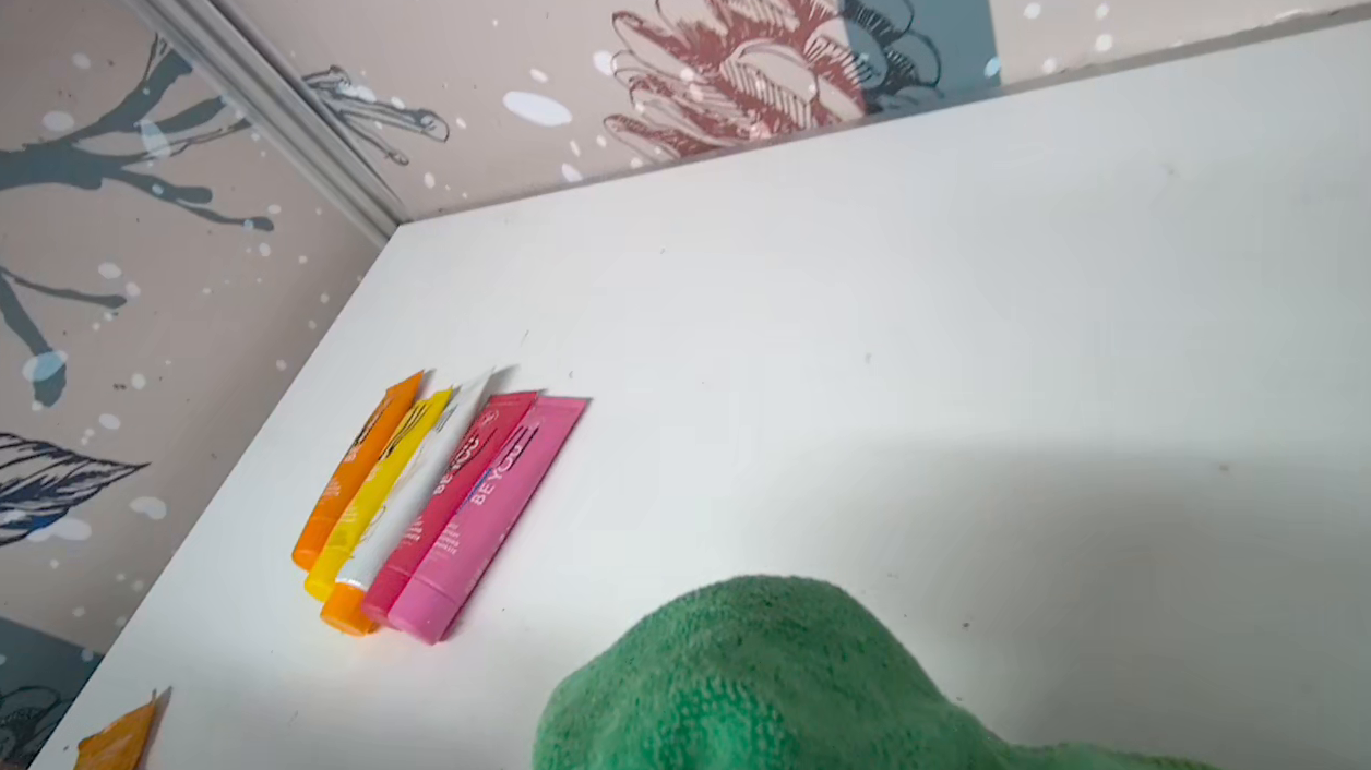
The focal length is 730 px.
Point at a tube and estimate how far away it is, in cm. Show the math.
Location: (422, 615)
Edge pixels: (409, 633), (566, 398)
Size in pixels = √((566 - 409)² + (633 - 398)²) = 283 px
Actual size ≈ 14.8 cm
Distance from the camera = focal length × actual size / size in pixels = 730 × 14.8 / 283 = 38.2 cm
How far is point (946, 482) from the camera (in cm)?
29.3
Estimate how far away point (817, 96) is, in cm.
50.4
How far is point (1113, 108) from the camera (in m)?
0.362
